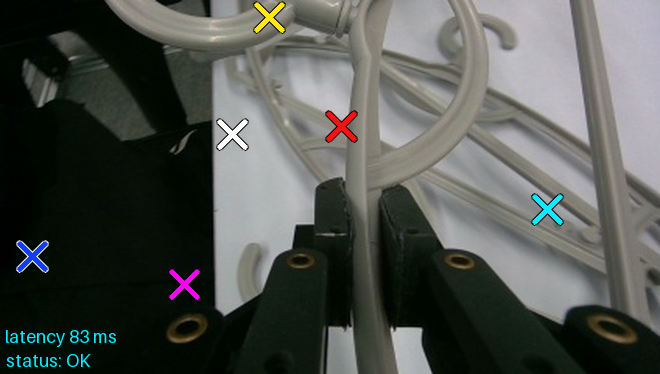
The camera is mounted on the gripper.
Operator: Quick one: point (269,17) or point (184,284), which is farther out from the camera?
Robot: point (184,284)
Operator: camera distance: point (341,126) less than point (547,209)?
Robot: nope
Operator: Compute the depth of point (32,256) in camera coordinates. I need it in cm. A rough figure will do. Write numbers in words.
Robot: twenty-five centimetres
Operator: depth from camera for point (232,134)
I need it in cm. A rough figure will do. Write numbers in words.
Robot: twenty-eight centimetres
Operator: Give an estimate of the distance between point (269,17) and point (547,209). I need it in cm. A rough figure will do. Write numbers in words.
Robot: twenty-one centimetres
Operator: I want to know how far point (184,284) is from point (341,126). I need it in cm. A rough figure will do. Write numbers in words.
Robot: eighteen centimetres
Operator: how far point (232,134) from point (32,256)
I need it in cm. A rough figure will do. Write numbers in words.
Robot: seventeen centimetres
